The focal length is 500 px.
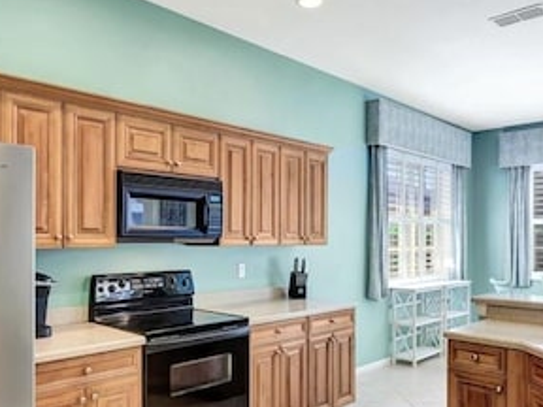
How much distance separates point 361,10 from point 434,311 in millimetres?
3926

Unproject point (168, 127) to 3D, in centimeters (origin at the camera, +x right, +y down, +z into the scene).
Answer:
(-63, -45, 308)

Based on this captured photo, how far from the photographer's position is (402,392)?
4.59 meters

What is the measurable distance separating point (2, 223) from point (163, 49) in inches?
77.1

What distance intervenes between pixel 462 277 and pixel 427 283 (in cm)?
141

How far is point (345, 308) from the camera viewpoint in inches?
155

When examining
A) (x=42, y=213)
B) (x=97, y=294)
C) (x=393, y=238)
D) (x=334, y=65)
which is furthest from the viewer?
(x=393, y=238)

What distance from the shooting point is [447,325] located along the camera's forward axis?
20.5 ft

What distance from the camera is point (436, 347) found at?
6065 millimetres

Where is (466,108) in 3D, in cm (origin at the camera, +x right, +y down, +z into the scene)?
(227, -108, 618)

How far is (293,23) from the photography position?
3739mm

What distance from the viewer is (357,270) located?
17.1 ft

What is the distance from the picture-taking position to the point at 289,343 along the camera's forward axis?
11.3 feet

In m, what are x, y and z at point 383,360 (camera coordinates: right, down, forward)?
(1.22, 1.75, 5.50)

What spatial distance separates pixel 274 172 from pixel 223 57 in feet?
3.16

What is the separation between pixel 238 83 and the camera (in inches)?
160

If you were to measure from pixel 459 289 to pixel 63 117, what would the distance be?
5.65 m

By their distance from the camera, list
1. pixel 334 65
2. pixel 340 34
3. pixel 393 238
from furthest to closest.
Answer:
1. pixel 393 238
2. pixel 334 65
3. pixel 340 34

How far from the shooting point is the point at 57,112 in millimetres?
2533

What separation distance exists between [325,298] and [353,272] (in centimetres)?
59

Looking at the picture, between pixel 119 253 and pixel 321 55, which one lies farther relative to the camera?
pixel 321 55

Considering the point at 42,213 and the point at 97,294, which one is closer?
the point at 42,213

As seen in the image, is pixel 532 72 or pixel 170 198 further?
pixel 532 72
